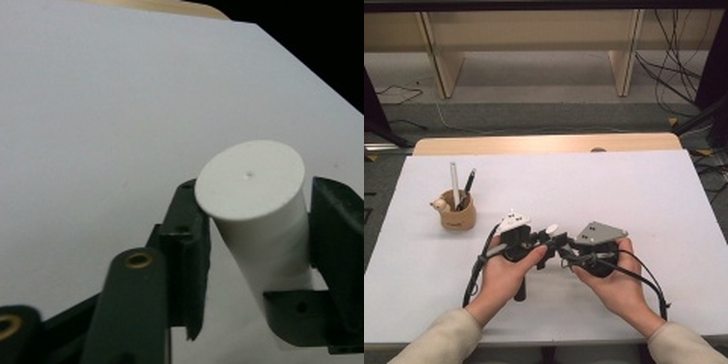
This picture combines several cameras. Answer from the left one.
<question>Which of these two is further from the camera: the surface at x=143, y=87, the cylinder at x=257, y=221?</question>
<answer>surface at x=143, y=87</answer>
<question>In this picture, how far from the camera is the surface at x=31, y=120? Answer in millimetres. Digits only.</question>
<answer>228</answer>
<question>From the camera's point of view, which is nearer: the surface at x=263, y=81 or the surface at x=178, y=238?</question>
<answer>surface at x=178, y=238</answer>
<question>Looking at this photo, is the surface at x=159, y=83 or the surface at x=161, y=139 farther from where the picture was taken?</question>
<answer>surface at x=159, y=83</answer>
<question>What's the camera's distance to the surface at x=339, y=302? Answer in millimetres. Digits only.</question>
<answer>75</answer>
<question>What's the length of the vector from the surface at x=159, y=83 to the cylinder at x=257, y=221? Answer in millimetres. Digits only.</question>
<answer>256</answer>
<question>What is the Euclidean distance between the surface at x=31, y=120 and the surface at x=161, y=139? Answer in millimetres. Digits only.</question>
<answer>85</answer>
